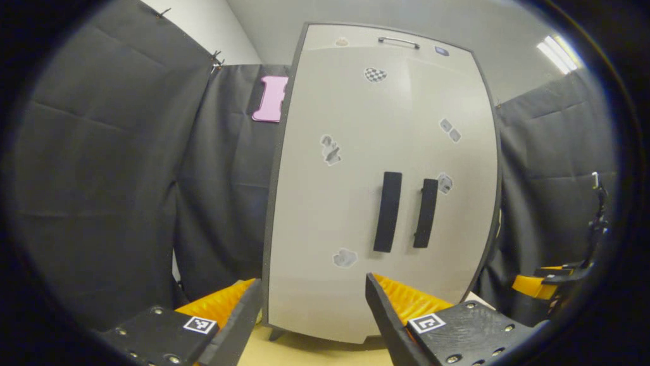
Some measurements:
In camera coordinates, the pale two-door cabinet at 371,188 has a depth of 0.40 metres.
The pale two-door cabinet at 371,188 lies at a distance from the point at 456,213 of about 0.21 metres.
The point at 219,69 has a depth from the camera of 0.98 metres.
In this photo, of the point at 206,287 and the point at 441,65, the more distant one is the point at 206,287.
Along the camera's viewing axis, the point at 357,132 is 0.40 metres out.
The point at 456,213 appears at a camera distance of 0.38 metres.
